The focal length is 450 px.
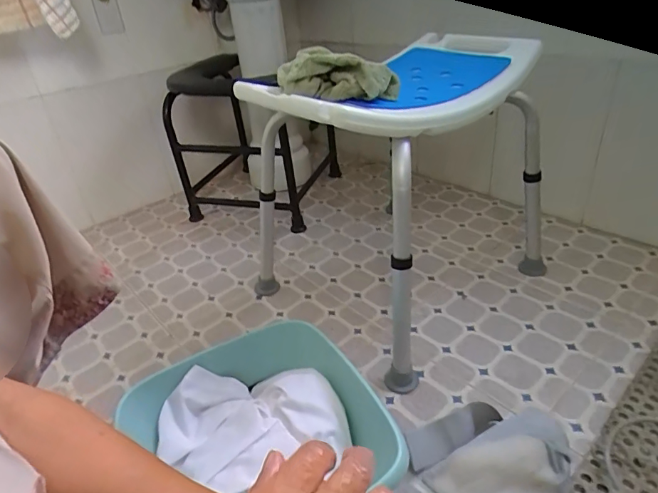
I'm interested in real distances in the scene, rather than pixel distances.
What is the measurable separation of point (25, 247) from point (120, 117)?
113.9 cm

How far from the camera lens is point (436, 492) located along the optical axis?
1.848 ft

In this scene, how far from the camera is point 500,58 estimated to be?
92.1 cm

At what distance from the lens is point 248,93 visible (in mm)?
710

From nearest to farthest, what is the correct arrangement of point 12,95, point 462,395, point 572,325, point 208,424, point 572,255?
point 208,424, point 462,395, point 572,325, point 572,255, point 12,95

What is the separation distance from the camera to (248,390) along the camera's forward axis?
28.17 inches

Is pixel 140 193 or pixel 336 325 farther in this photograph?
pixel 140 193

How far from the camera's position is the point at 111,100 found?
1.43 m

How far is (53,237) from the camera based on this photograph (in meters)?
0.52

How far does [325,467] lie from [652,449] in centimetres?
58.0

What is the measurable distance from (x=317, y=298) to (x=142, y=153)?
89.1 centimetres

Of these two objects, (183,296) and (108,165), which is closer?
(183,296)

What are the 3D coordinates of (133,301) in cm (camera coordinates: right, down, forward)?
(-44.3, 12.5, 101.6)

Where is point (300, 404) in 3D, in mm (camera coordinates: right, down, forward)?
(-41, 224, 636)

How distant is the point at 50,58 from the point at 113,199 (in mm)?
457

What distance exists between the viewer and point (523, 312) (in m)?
0.87

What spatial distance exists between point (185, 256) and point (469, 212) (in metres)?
0.79

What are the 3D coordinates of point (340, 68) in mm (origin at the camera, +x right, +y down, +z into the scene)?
(17, -261, 658)

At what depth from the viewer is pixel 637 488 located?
0.57 meters

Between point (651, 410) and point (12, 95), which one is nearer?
point (651, 410)

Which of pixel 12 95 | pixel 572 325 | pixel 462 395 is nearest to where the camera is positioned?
pixel 462 395

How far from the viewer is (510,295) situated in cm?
92.2

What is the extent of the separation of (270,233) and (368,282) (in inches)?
9.60
